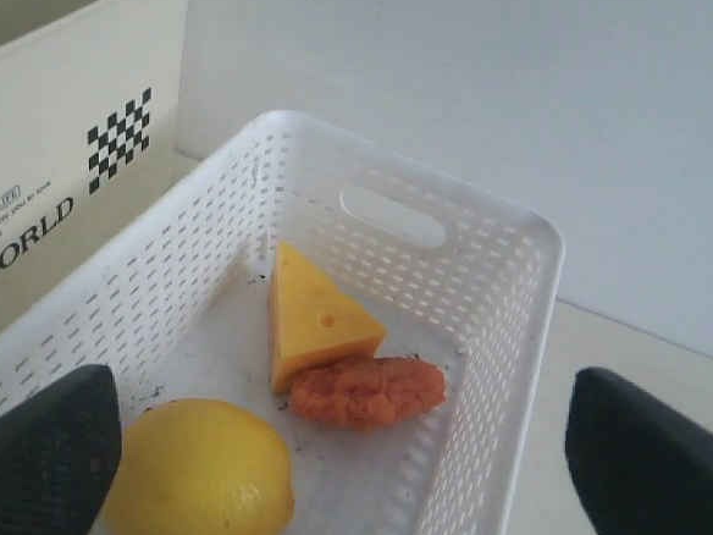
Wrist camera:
Q1. Would you say the spot at pixel (256, 373) lies more than 10 centimetres from where the camera is?
A1. yes

Q2. Relative to the spot at pixel (67, 64), how far back does the spot at pixel (564, 177) sit? A rough figure will do.
A2. around 11 centimetres

Q3. Distance of the spot at pixel (353, 428) from the lens? A rough figure will do.
A3. around 25 centimetres

Q4. Guess how far the spot at pixel (420, 16) is from the lens. A rough figure will do.
A4. around 28 centimetres

Q5. If you stretched a string from the spot at pixel (67, 64) straight to the spot at pixel (353, 428), how long would it be? A rough figure will do.
A5. around 17 centimetres

